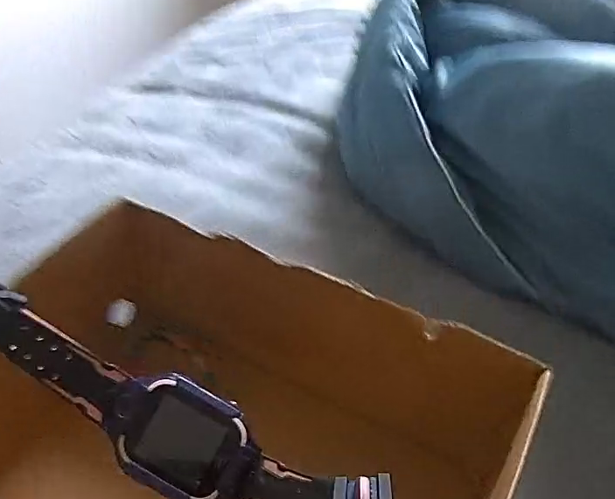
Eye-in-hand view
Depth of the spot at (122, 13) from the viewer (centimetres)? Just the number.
155.6
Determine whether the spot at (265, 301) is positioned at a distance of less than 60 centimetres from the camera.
Yes
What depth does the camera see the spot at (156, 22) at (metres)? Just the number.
1.700
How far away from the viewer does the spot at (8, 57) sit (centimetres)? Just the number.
124.3
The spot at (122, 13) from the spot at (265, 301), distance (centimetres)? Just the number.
158.2
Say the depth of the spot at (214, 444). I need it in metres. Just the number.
0.176
